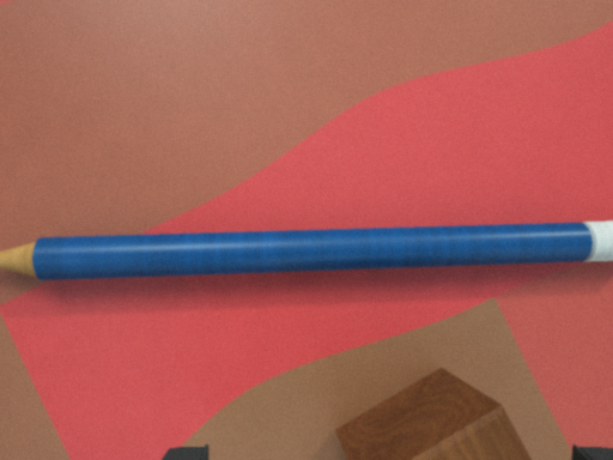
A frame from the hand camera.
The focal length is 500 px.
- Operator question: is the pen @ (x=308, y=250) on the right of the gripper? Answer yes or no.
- no
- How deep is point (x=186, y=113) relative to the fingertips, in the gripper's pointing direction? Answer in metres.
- Around 0.028 m forward.
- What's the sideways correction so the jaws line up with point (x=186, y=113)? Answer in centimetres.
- About 4.2 cm left.
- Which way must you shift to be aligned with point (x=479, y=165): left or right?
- From what I can see, right.
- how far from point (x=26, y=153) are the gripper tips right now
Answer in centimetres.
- approx 9.7 cm
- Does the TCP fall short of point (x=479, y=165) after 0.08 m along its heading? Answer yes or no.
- no
